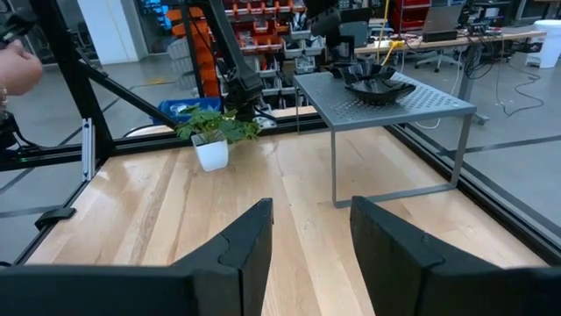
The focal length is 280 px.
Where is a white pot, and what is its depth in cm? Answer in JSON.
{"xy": [211, 152], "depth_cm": 59.7}
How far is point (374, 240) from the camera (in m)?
0.08
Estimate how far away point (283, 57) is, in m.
2.27
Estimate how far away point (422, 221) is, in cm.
44.4
